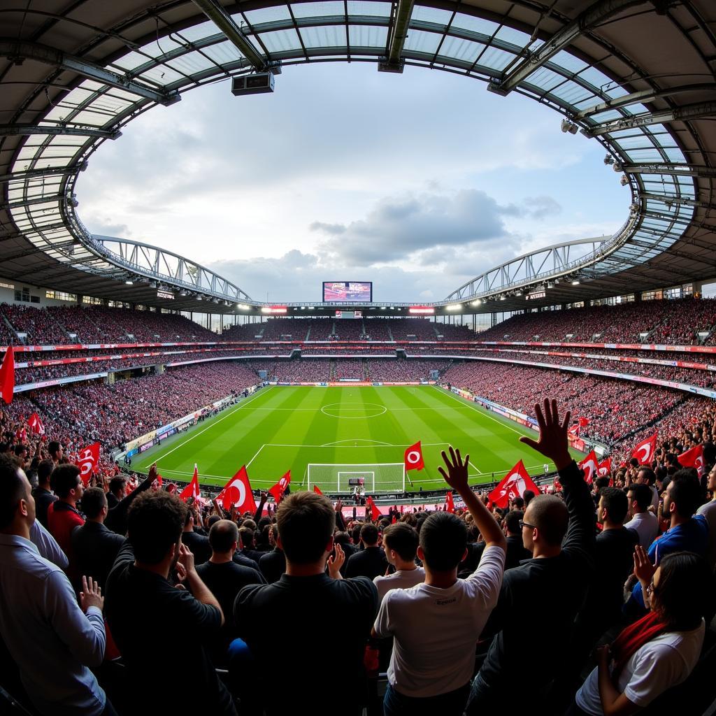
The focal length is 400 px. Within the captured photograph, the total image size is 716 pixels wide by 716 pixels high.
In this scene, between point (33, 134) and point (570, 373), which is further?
point (570, 373)

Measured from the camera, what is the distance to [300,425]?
39062 mm

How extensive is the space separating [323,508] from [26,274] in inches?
1612

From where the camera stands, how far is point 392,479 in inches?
1005

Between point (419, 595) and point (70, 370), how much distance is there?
4114cm

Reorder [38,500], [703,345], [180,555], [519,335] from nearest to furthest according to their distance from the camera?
1. [180,555]
2. [38,500]
3. [703,345]
4. [519,335]

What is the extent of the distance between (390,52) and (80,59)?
25.4 ft

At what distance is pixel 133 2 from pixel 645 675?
44.6 ft

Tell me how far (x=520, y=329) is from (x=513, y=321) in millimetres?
6240

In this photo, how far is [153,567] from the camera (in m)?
2.34

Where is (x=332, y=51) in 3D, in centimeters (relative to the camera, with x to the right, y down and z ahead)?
(-74, -888, 1167)

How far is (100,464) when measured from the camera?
21.2 meters

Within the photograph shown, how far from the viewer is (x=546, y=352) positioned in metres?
52.6

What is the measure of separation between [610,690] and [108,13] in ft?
45.7

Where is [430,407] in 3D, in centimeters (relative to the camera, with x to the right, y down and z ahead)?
(859, 585, 4784)

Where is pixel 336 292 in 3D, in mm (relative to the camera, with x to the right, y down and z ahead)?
(-4136, -12679, 78125)

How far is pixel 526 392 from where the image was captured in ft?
150

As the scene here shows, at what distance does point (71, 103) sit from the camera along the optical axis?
1298 cm

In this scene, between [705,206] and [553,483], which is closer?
[705,206]

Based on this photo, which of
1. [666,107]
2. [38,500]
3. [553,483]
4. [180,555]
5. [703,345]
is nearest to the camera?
[180,555]

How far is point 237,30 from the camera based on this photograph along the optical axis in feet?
29.2

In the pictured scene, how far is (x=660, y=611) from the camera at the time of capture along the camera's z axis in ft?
7.42

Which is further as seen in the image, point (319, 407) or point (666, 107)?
point (319, 407)
